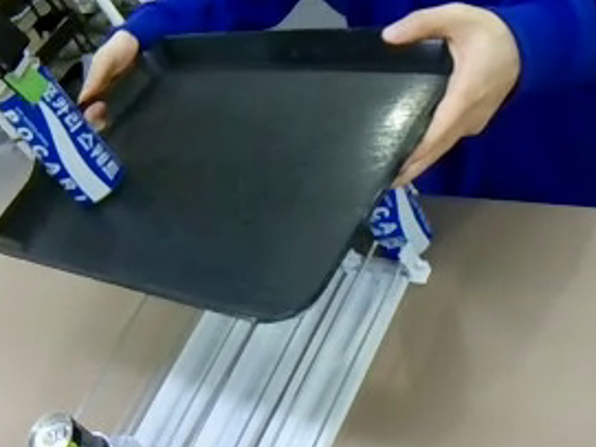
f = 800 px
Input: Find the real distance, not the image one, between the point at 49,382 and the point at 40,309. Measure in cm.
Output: Somewhere around 13.3 cm.
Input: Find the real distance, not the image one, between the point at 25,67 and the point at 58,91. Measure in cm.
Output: Somewhere around 4.5 cm.
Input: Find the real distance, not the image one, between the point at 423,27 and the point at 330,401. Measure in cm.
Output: Somewhere around 32.6 cm.
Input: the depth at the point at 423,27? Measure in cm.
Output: Close to 55.9 cm.
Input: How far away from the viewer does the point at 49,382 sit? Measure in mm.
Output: About 895 mm.
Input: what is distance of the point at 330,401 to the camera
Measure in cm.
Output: 68.1 cm.
